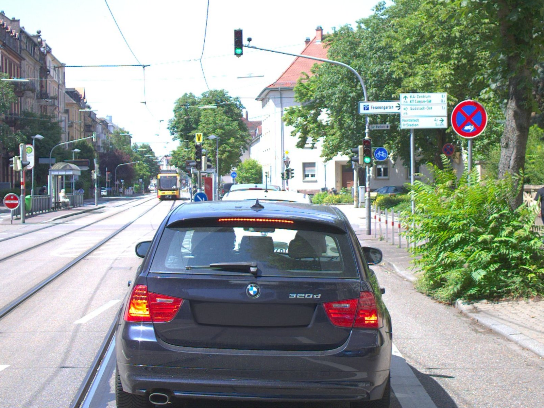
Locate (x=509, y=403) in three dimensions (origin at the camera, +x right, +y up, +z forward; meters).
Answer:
(1.76, -1.46, 8.66)

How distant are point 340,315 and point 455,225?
427 inches

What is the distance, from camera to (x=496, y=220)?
16.6 metres

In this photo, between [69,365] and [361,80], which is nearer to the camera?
[69,365]

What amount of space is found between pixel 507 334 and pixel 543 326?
71 centimetres

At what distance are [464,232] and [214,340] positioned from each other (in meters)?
10.5

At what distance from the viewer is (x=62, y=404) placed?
8.15 m

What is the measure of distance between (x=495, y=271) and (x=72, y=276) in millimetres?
7540

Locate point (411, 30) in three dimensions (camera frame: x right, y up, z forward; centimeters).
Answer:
(550, 681, 4598)

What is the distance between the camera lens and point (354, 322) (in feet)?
22.3

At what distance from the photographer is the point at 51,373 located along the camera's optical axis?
9.42 metres

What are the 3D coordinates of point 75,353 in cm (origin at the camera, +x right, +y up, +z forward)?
(-179, -136, 1062)

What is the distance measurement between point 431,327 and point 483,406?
201 inches

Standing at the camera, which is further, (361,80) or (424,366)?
(361,80)

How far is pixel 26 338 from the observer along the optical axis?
1162 centimetres

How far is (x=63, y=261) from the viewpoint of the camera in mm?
23598

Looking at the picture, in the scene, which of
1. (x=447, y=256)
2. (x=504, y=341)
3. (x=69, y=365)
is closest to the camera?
(x=69, y=365)

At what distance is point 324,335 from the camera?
264 inches

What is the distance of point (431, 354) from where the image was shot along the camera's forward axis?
1120cm

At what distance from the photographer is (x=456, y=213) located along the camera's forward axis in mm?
16955

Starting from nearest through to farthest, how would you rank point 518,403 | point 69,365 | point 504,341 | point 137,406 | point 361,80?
1. point 137,406
2. point 518,403
3. point 69,365
4. point 504,341
5. point 361,80

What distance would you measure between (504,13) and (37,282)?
8.29m
